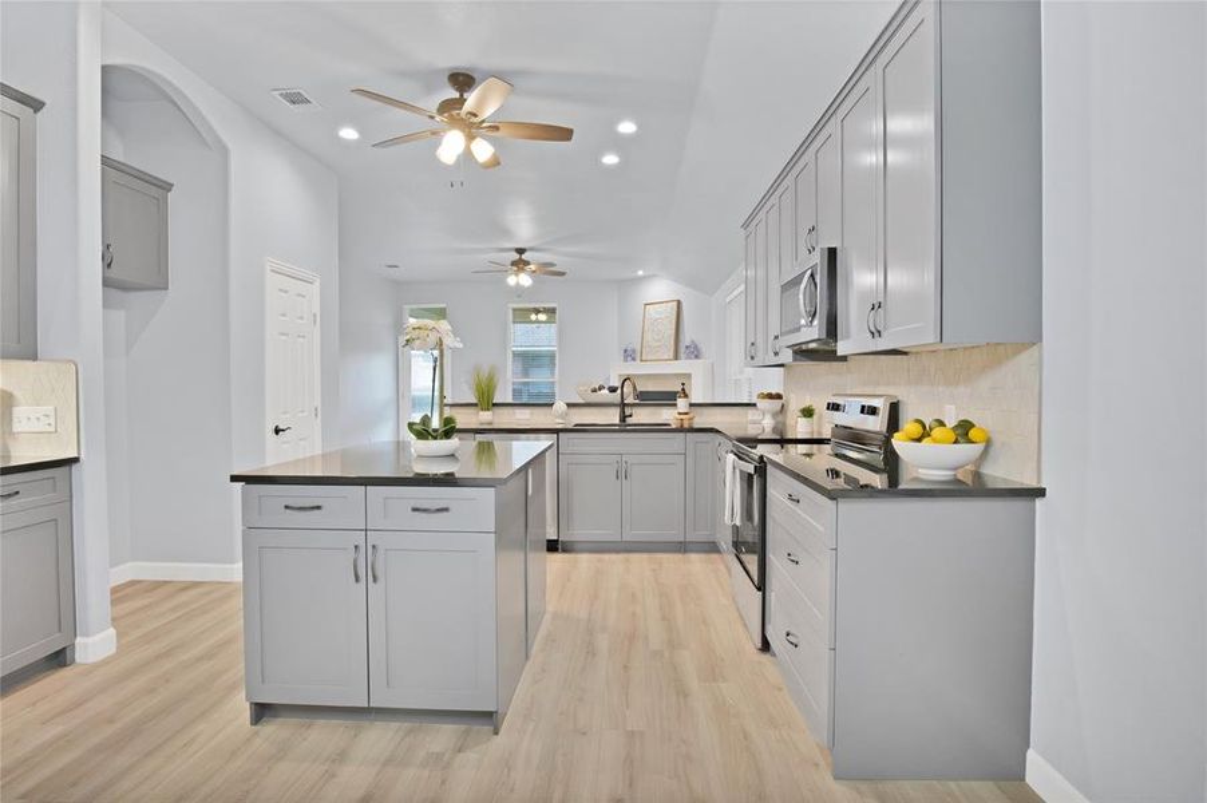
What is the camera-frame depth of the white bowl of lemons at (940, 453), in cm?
216.4
